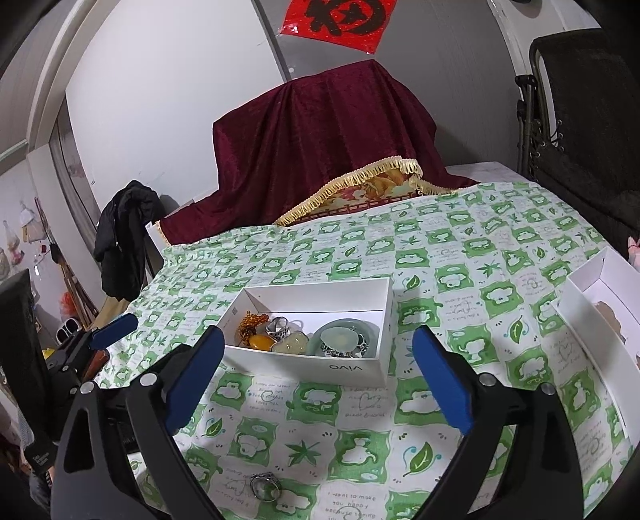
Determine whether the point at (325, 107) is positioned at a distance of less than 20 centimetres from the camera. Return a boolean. False
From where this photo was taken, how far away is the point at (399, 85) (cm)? 35.9 centimetres, roughly.
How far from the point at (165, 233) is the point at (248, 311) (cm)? About 50.0 centimetres.
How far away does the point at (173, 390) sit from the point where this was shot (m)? 0.061 metres from the camera.
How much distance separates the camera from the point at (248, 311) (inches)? Its depth is about 12.2 inches.
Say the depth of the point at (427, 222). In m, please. The point at (427, 222) sits about 0.370 metres away.
